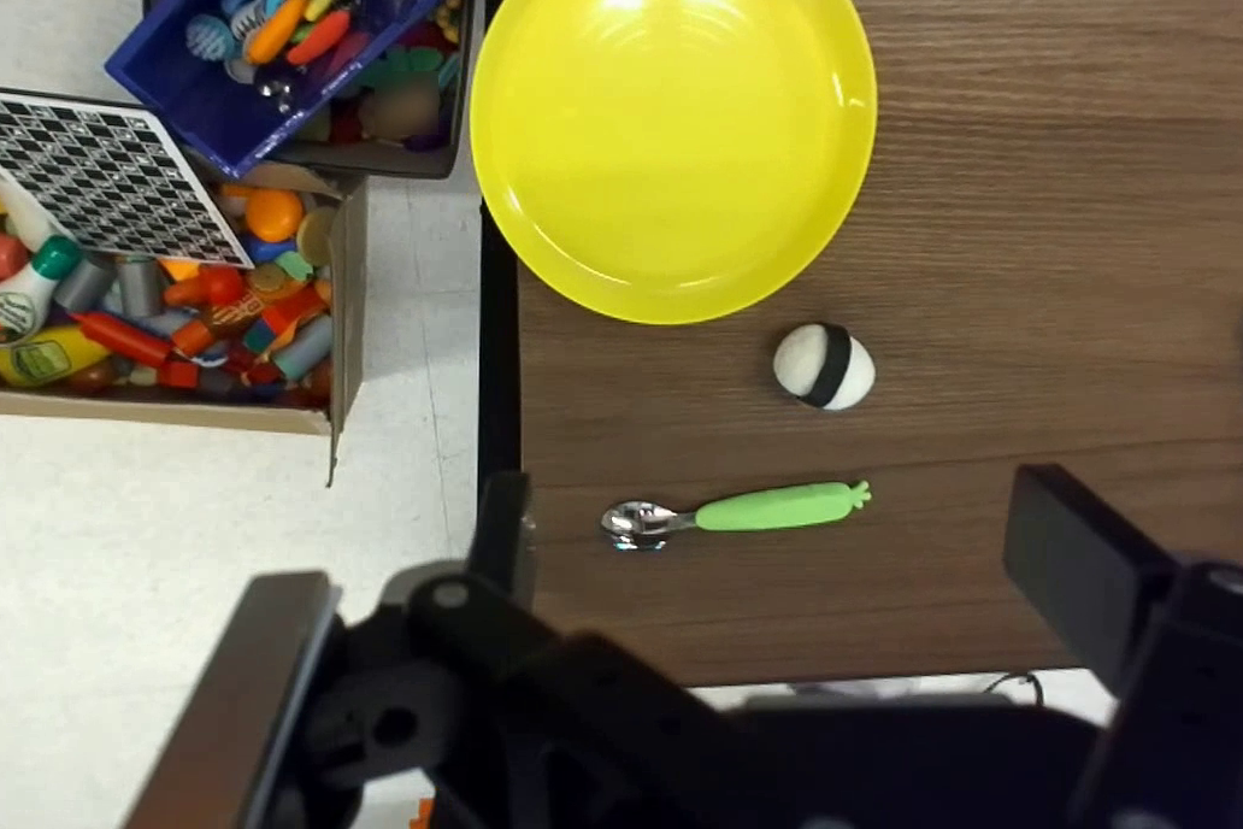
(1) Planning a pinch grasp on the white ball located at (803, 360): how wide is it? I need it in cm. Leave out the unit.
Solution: 5.0
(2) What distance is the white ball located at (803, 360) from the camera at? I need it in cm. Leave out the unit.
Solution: 42.3
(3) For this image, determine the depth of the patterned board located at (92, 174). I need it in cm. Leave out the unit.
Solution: 81.1
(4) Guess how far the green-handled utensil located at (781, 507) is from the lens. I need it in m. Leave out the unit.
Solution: 0.483
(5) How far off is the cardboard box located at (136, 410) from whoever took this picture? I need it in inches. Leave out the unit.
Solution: 37.7
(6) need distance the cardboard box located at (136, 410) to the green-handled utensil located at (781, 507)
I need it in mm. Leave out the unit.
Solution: 777
